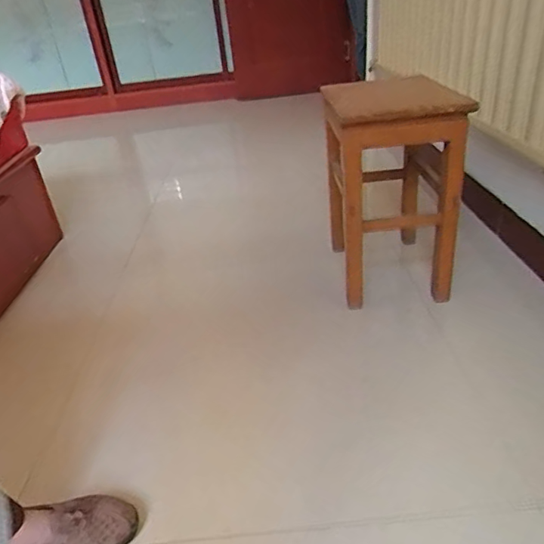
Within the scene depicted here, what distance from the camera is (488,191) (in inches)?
50.04

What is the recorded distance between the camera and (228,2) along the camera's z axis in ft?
7.515

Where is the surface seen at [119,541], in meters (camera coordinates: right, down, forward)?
(-0.215, 0.380, 0.665)

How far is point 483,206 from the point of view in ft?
4.250

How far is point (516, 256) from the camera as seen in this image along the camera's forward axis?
116.4 cm

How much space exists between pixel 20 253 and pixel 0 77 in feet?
1.502

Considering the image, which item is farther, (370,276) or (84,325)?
(370,276)

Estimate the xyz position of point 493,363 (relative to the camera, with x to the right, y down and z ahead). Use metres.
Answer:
(0.573, 0.235, 1.220)

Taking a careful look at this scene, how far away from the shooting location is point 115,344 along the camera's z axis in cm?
114.7

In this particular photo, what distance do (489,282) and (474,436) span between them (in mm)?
419

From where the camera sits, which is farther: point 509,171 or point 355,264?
point 509,171

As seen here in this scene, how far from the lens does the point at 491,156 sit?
3.993 ft

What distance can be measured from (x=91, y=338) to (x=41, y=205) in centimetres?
49.9

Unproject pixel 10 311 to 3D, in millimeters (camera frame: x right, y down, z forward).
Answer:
(-606, 92, 1096)

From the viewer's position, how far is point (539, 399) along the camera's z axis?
3.617 ft

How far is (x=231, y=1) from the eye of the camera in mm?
2285

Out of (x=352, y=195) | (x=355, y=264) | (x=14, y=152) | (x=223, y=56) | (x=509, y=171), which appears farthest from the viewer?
(x=223, y=56)

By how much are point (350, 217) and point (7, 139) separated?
95.2 centimetres

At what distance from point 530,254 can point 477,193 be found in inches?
9.84

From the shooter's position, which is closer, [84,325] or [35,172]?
[84,325]

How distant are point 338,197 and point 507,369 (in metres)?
0.603

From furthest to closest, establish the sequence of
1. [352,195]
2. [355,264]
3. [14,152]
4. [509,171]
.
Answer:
[14,152] → [509,171] → [355,264] → [352,195]

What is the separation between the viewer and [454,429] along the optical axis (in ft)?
4.486
